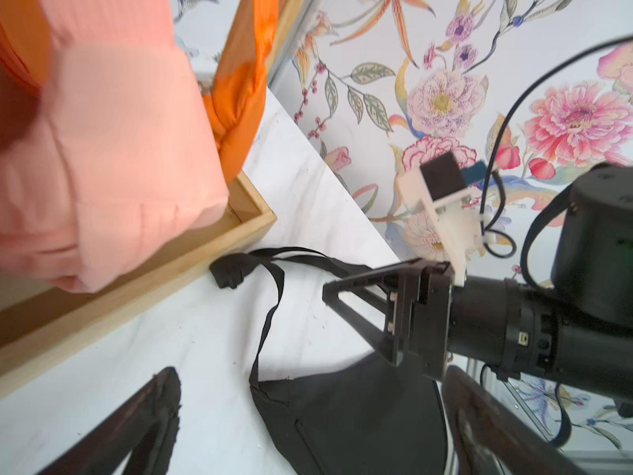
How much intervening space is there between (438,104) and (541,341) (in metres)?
0.432

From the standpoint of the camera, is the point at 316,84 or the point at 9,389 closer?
the point at 9,389

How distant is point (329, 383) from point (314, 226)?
23.0cm

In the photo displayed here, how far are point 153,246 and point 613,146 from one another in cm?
57.8

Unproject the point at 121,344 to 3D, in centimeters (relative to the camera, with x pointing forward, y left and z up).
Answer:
(23.5, 17.3, -8.9)

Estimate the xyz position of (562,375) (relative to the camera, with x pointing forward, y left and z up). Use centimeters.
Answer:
(15.7, -14.2, -7.4)

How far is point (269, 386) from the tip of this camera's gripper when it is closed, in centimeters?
19.9

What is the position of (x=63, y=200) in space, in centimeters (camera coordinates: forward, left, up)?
(9.2, 8.9, 1.2)

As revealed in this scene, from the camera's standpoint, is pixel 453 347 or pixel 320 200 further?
pixel 320 200

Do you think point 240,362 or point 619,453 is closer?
point 240,362

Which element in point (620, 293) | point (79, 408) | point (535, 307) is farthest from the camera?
point (79, 408)

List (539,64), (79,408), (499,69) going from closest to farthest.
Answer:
(79,408), (539,64), (499,69)

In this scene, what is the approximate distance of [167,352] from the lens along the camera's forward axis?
25.3 cm

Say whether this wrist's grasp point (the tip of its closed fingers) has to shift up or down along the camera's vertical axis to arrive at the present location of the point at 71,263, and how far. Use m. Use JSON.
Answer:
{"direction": "up", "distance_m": 0.039}

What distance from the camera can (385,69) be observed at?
1.652 ft

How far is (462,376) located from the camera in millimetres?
87

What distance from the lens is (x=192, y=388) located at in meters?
0.252

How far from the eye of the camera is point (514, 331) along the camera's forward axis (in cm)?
16.7

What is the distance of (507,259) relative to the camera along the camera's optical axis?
1.670 ft

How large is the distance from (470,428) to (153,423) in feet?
0.315

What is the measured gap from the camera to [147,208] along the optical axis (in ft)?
0.374

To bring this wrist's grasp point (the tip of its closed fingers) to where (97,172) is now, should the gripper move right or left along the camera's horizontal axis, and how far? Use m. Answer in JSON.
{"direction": "left", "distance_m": 0.078}

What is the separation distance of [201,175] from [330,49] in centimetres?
54.1

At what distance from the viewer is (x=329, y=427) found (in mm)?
291

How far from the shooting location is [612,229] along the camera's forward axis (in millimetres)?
125

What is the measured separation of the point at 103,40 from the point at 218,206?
0.259 feet

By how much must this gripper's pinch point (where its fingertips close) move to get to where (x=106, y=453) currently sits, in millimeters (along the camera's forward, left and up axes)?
(-33, 48, 1)
